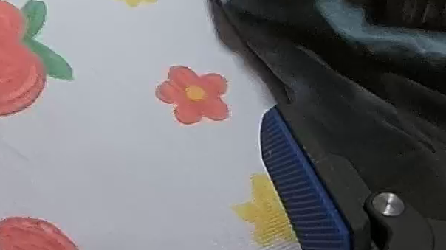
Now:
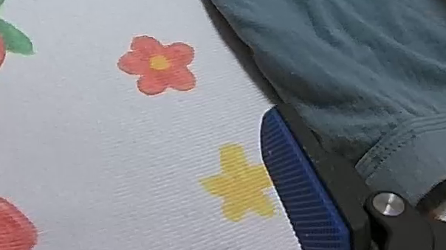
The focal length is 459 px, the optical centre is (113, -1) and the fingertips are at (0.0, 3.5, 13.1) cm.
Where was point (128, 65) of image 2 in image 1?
[164, 94]
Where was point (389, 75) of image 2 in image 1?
[408, 112]
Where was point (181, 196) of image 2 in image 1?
[213, 222]
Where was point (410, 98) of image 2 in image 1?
[427, 134]
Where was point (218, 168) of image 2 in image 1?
[249, 196]
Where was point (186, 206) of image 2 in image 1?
[218, 232]
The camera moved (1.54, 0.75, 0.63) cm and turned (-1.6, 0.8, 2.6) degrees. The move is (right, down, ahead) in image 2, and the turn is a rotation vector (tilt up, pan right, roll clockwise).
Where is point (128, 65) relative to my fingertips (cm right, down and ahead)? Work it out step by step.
In image 1: (164, 94)
Lens distortion: small
With the camera's turn undone = (164, 94) rotated by (1.6, -0.8, -2.6) degrees = (161, 78)
Parallax in x = 161 - 128 = 33 px
Pixels from centre = 161 - 113 = 48 px
Depth = (focal length * move right - pixels from centre * move ahead) / parallax = (459 * 1.54 - 48 * 0.63) / 33 = (706.86 - 30.24) / 33 = 676.62 / 33 = 20.5 cm
Right of the camera = (x - centre x) * depth / focal length = (128 - 113) * 20.5 / 459 = 0.7 cm
Down from the camera = (y - centre y) * depth / focal length = (65 - (-1)) * 20.5 / 459 = 2.9 cm
From the fingertips = (right, down, depth) - fingertips = (0.7, 2.9, 20.5) - (0.0, 3.5, 13.1) = (0.7, -0.6, 7.4) cm
Between the fingers? no
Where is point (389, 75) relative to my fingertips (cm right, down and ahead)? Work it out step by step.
In image 1: (408, 112)
Lens distortion: too large to triangulate
Depth by eye ≈ 19.3 cm
Right of the camera ≈ 13.5 cm
Down from the camera ≈ 3.7 cm
From the fingertips = (right, down, depth) - fingertips = (13.5, 3.7, 19.3) - (0.0, 3.5, 13.1) = (13.5, 0.2, 6.2) cm
Between the fingers? no
